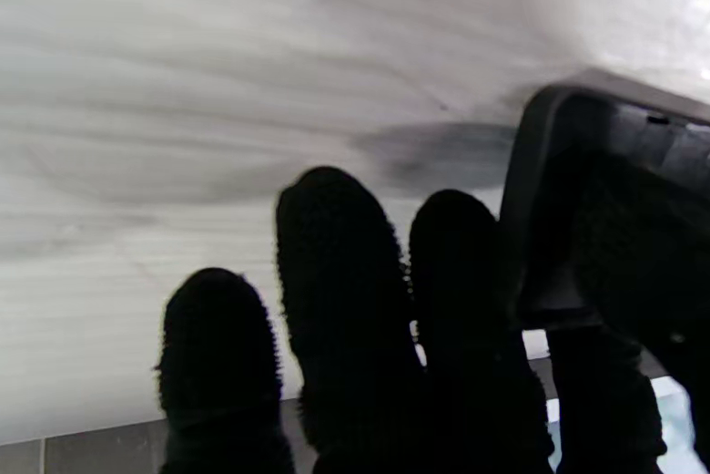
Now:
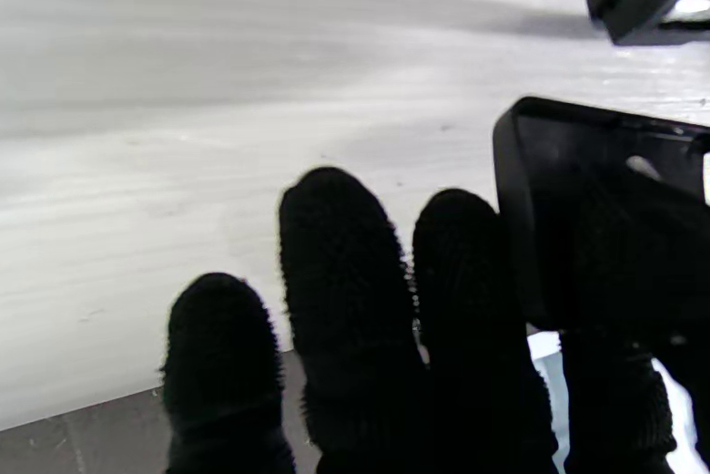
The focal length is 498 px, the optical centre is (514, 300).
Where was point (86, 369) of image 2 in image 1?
hidden
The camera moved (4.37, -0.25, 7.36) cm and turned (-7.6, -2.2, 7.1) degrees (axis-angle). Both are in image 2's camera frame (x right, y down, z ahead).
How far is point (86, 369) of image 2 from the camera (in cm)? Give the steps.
Match in image 1: hidden, so can't triangulate
Estimated depth ≈ 20.3 cm
